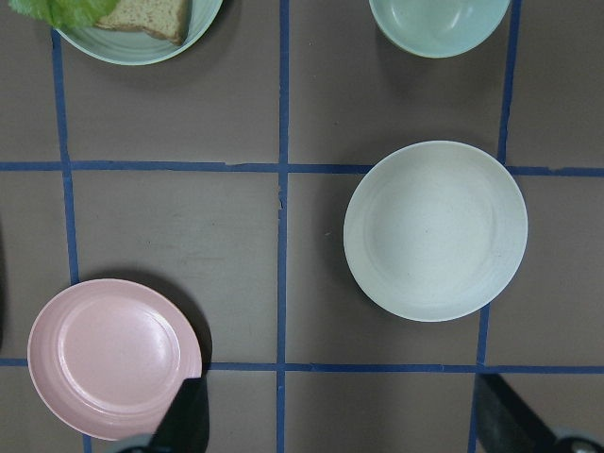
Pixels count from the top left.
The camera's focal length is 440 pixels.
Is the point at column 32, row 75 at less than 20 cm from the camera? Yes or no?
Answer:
No.
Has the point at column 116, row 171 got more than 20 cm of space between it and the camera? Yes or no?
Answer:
Yes.
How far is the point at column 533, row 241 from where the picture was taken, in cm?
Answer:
50.6 cm.
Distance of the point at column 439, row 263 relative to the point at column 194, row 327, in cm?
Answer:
29.8 cm.
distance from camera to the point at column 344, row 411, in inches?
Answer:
21.4 in.
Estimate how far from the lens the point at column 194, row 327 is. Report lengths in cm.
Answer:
52.5 cm.
